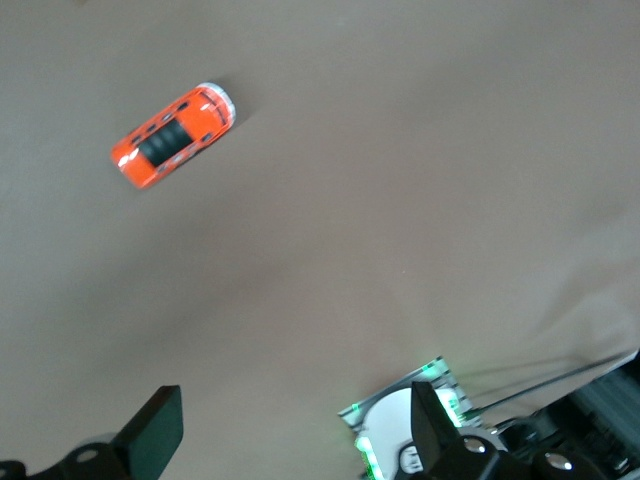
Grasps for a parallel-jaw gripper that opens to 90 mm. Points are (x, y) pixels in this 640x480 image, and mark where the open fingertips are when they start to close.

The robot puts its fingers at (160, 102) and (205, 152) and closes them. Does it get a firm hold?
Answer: Yes

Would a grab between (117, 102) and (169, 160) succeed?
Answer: No

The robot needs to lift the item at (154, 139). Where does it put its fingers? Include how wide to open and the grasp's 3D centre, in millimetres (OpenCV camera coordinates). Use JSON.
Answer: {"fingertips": [[153, 101], [200, 160]], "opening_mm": 70, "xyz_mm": [-148, -114, 391]}

